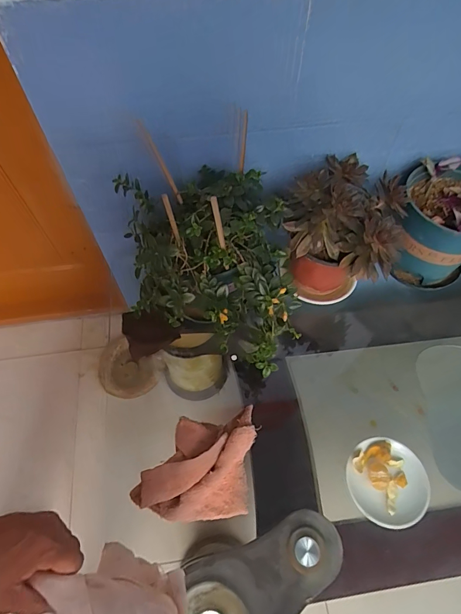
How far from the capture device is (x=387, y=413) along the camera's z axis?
84.3 cm

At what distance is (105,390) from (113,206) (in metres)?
0.626

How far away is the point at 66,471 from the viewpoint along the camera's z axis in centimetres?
100.3

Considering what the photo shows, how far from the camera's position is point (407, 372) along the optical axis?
89.8 centimetres

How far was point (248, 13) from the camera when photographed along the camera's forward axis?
1.566 feet

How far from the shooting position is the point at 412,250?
0.709m

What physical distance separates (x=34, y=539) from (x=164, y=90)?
59.3 cm

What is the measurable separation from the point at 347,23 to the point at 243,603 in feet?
2.753

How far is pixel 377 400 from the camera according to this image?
0.856 m

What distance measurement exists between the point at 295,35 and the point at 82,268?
0.894 metres

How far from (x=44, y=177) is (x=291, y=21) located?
2.170 feet

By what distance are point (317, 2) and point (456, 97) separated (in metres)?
0.316

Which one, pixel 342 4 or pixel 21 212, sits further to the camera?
pixel 21 212

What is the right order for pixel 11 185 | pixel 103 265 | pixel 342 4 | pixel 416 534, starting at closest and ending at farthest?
pixel 342 4
pixel 416 534
pixel 11 185
pixel 103 265

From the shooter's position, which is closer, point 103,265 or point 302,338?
point 302,338

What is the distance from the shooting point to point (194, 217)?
48.8 cm

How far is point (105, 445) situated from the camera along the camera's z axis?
1.041 m

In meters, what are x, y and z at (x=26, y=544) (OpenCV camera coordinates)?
(-0.173, 0.202, 0.310)

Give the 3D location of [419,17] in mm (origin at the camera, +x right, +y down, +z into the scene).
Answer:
(266, -408, 513)

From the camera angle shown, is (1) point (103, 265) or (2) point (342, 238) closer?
(2) point (342, 238)

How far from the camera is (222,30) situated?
1.624ft

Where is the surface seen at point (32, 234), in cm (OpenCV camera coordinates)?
(-57.1, -21.0, 105.1)

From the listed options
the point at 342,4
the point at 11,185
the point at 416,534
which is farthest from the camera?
the point at 11,185
